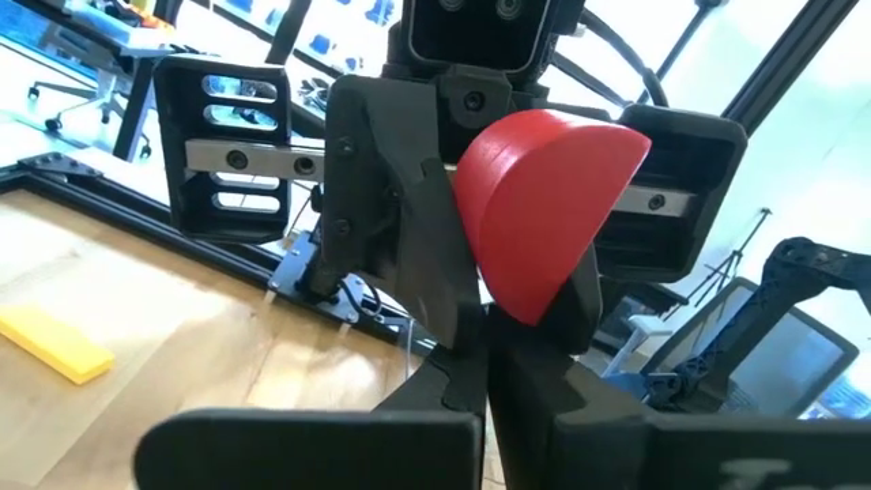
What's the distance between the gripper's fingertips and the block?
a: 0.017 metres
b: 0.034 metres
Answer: b
